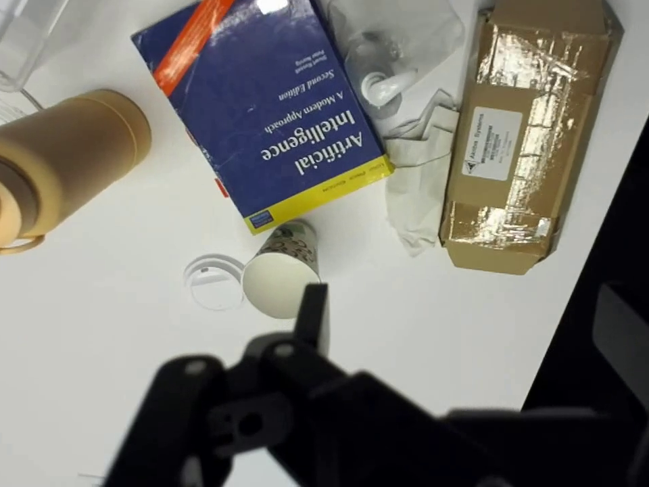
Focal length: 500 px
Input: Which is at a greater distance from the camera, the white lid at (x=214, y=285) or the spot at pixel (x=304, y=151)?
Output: The white lid at (x=214, y=285)
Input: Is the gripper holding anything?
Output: Nothing that can be seen.
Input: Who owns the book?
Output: I can't tell from the photo who owns the book.
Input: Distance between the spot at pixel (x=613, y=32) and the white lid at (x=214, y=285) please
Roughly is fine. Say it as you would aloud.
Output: Twenty-two inches
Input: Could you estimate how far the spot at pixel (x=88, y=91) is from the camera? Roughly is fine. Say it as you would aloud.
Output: Twenty-three inches
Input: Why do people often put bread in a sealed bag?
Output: A sealed bag helps keep bread from drying out.
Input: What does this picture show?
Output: A dark gripper is over a white surface with a blue book about artificial intelligence, a tan bottle, a paper cup, a white lid, a crumpled pale cloth or tissue, a clear pump bottle and a taped brown box.
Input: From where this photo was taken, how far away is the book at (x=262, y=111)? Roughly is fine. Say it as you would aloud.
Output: Twenty-one inches
